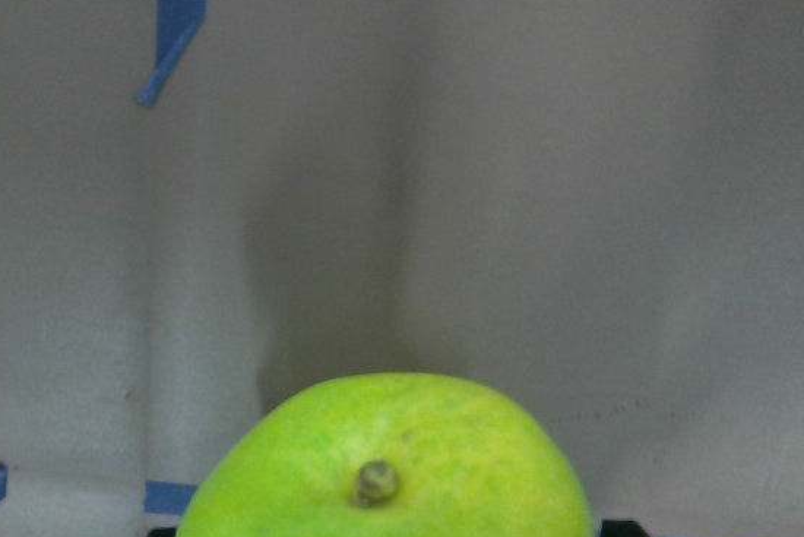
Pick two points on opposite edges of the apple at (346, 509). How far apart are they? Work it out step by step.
Real span ≈ 8.2 cm
Opposite edges: (189, 509), (588, 509)
Span in pixels = 588 - 189 = 399 px
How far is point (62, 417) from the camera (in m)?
0.17
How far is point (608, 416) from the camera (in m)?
0.16
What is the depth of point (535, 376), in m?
0.16
